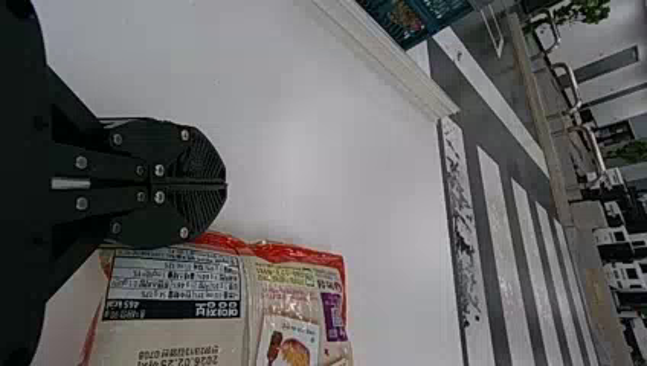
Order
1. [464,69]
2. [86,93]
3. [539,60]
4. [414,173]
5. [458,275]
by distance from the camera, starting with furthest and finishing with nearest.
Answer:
[539,60], [464,69], [458,275], [414,173], [86,93]

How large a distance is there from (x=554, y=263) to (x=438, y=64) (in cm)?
308.1

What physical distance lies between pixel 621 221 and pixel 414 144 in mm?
8749

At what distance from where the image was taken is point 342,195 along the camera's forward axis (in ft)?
1.104

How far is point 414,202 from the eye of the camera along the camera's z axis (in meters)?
0.435

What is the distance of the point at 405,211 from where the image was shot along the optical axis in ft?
1.353

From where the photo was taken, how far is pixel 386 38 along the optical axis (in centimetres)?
41.4

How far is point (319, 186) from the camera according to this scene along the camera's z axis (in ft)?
1.040

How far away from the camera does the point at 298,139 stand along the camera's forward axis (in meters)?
0.313

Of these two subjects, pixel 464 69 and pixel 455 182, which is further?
pixel 464 69

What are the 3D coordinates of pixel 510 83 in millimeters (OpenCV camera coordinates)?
(2902, -1577, 5260)

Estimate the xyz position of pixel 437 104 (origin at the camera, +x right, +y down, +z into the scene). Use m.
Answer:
(0.173, -0.123, 0.526)

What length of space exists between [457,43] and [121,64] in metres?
3.992

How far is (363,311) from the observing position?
0.313 m

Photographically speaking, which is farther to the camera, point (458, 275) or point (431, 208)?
point (458, 275)

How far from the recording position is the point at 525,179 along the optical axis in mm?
4265

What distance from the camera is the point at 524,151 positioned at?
4.598 metres

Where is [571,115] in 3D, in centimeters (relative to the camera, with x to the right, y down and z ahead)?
(488.9, -134.2, 661.7)

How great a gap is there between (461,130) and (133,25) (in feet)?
9.988

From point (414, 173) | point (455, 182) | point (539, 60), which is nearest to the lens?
point (414, 173)

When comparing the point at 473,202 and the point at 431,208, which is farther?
the point at 473,202

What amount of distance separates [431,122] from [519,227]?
3.471m

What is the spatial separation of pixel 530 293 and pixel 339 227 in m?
3.559
